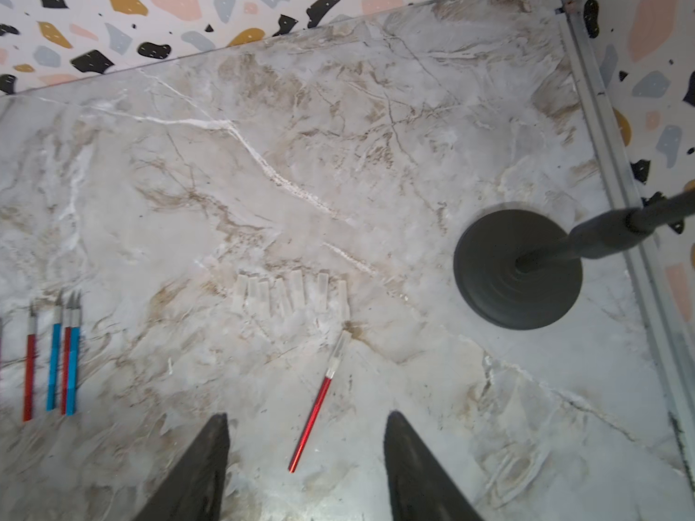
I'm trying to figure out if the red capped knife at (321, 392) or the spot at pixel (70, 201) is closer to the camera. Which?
the red capped knife at (321, 392)

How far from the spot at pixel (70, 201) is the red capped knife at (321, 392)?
0.408 m

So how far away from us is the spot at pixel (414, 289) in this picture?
0.348 m

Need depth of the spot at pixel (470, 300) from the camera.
0.332 m

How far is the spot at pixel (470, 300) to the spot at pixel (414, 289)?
0.054 m

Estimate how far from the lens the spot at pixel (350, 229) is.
0.361 m

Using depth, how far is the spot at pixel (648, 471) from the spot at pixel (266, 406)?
0.349 m

